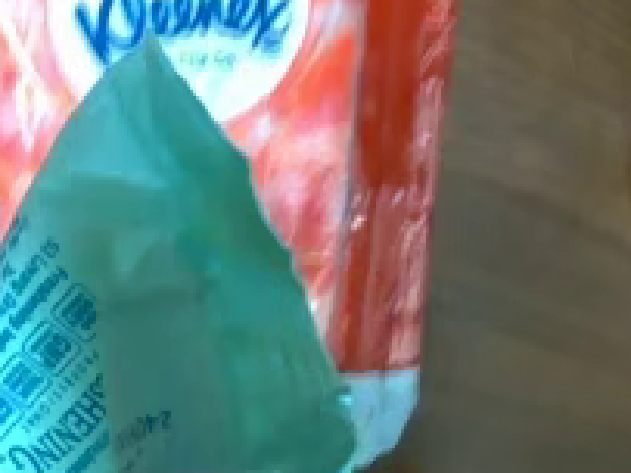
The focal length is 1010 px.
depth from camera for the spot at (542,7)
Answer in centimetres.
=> 20.0 centimetres
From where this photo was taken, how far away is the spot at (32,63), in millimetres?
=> 126 millimetres
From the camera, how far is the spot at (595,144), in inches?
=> 8.8 inches
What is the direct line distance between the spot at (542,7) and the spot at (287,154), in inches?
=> 3.1 inches
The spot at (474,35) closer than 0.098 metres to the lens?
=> No
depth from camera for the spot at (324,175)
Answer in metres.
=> 0.152 metres
